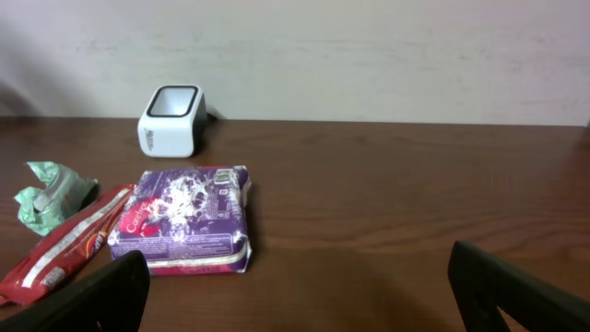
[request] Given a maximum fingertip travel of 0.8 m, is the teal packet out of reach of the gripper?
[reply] Nope.
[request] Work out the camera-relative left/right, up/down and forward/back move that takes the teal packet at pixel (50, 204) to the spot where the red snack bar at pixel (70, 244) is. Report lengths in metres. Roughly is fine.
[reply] Right by 0.04 m, down by 0.04 m, back by 0.03 m.
